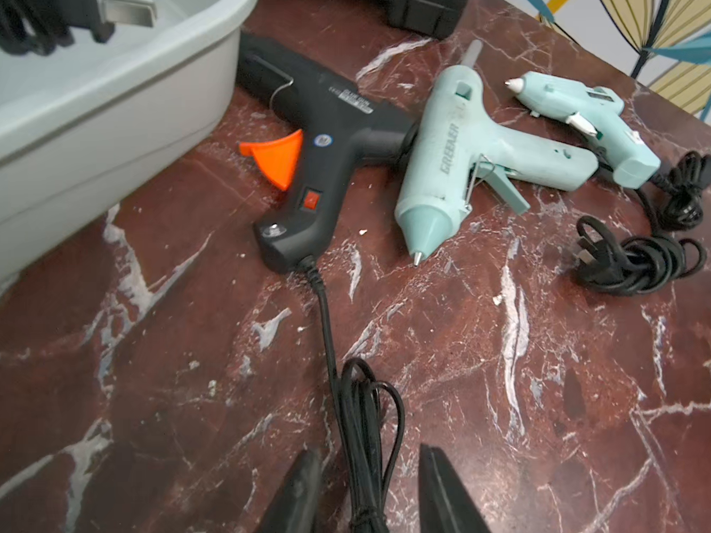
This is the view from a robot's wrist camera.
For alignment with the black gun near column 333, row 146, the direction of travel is left.
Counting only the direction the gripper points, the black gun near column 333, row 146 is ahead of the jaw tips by 6.8 in.
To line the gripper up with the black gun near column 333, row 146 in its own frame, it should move 0.9 in left and 1.8 in up.
